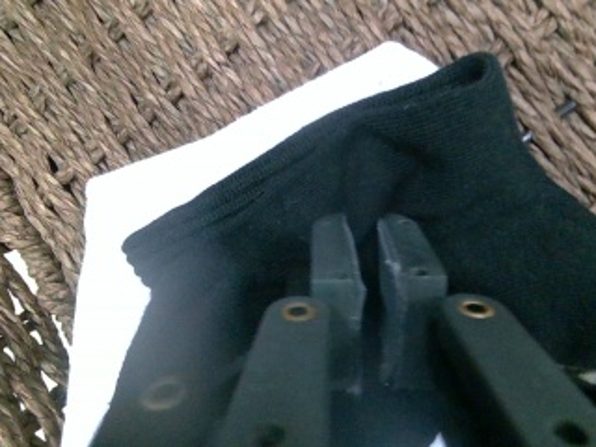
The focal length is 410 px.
Prompt: Pixel [62, 159] is less than 6 cm from camera, true? Yes or no?
Response: No.

Prompt: Pixel [336, 32] is less than 7 cm from camera, true? Yes or no?
Response: No.

Prompt: Pixel [263, 67] is less than 30 cm from camera, true? Yes or no?
Response: Yes.

